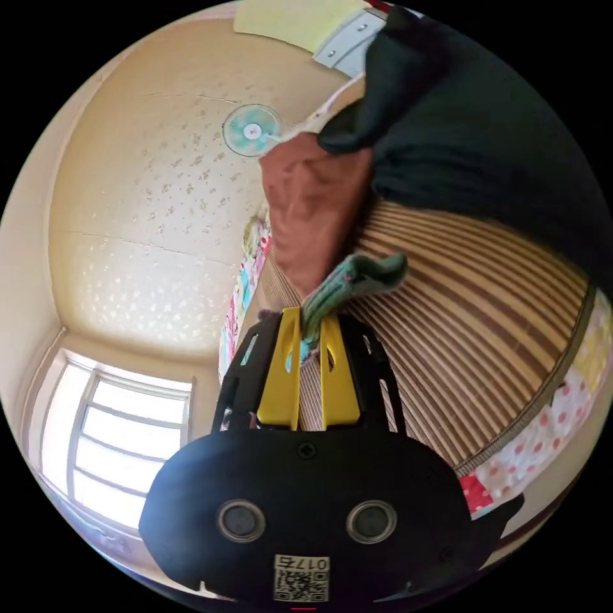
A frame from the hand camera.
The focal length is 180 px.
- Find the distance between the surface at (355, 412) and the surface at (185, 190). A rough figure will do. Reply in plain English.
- Straight line: 62 in.
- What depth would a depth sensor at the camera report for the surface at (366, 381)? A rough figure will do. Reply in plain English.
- It's roughly 3 in from the lens.
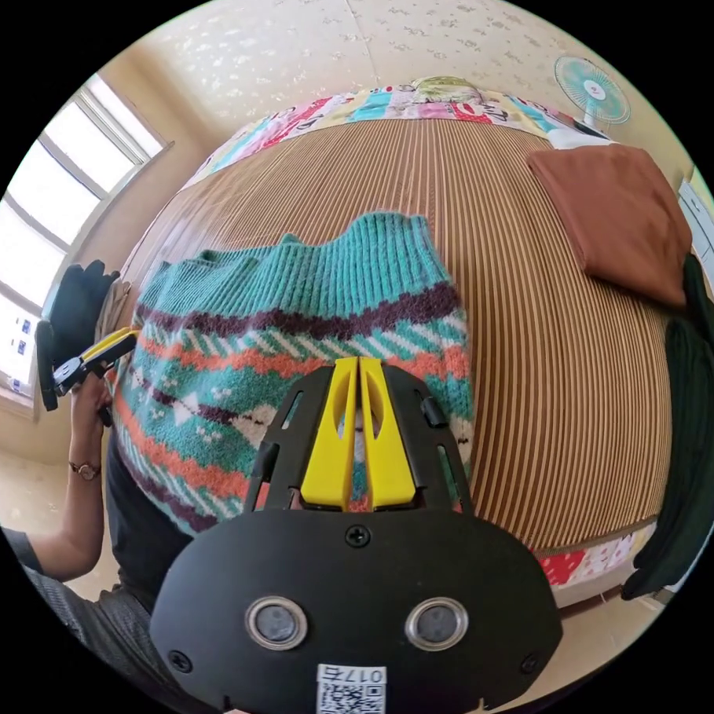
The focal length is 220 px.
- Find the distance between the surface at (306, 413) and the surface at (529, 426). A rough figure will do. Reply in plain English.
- Straight line: 7 in.
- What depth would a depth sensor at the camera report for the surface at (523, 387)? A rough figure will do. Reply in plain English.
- It's roughly 6 in from the lens.
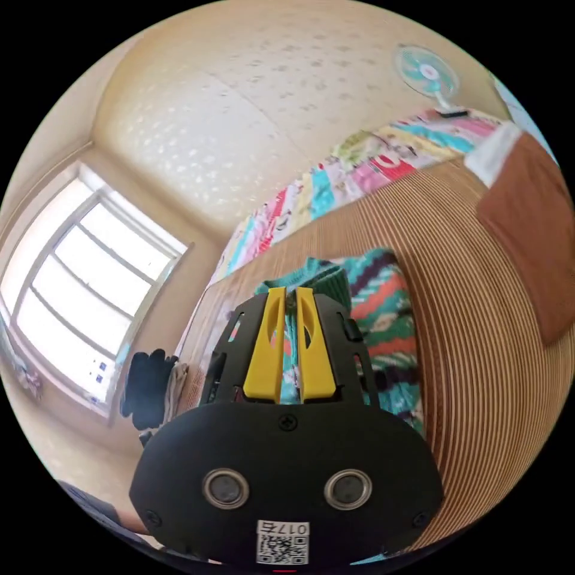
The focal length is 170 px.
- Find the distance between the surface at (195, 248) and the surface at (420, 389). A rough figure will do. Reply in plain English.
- Straight line: 76 in.
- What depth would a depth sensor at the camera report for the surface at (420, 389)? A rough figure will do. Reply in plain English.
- It's roughly 6 in from the lens.
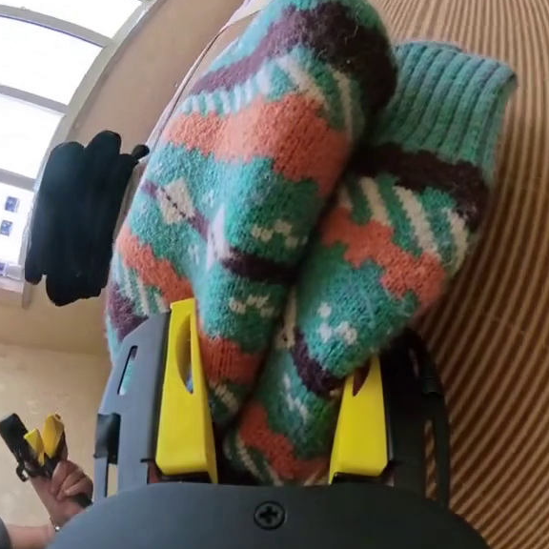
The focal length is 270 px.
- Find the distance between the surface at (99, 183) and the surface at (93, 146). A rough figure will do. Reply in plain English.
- Straight line: 4 in.
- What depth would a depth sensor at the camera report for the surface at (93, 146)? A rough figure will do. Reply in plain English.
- It's roughly 19 in from the lens.
